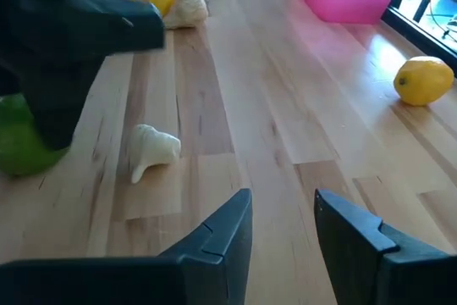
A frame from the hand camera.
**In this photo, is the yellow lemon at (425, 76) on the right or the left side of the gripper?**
right

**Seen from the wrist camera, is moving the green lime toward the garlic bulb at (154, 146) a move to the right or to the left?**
right

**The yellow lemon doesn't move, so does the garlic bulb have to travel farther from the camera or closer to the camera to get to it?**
farther

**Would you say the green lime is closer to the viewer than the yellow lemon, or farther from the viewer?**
closer

